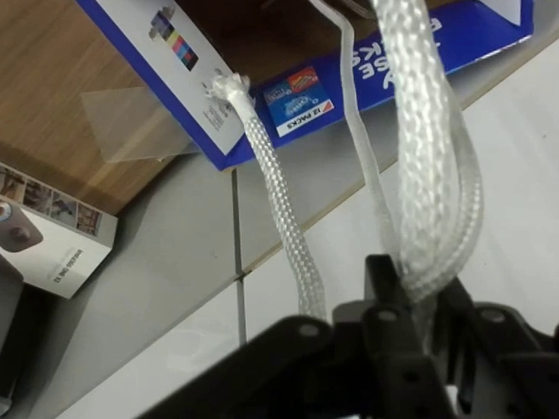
1. How far would I have to move to get from the point at (x=249, y=294) to the blue box at (x=472, y=48) in a straight line (inches)?
10.1
2. How far would I have to move to get from the point at (x=479, y=266) to the point at (x=410, y=258) in a straight line (inches)?
7.3
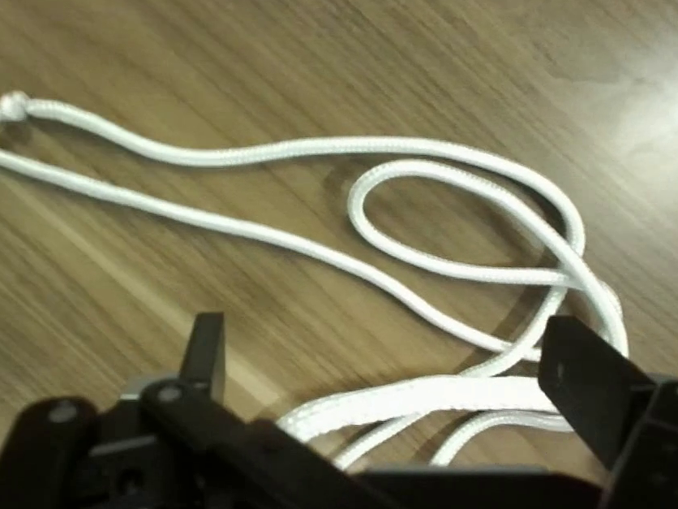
3. How far would I have to move to get from the point at (x=592, y=47) to the point at (x=130, y=218) in a straight line (inches)?
7.7
4. How far would I have to move to get from the point at (x=159, y=416) to the point at (x=250, y=434) in a straight line (inches)?
0.9
